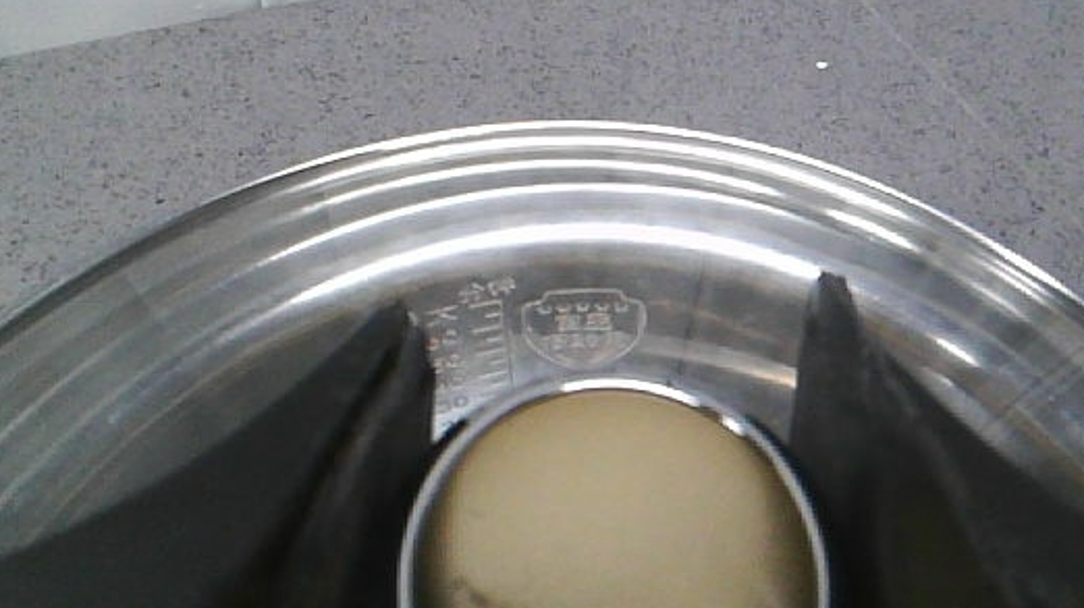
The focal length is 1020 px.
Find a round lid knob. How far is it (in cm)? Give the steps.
Pixel: (617, 540)
Edge pixels: (403, 542), (825, 542)
Span in the image = 825 - 403 = 422 px
Physical span: about 3.9 cm
Distance from the camera = focal length * physical span / span in the image = 1020 * 3.9 / 422 = 9.4 cm
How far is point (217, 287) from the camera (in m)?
0.186
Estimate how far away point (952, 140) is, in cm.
43.3
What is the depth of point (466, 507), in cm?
9.7
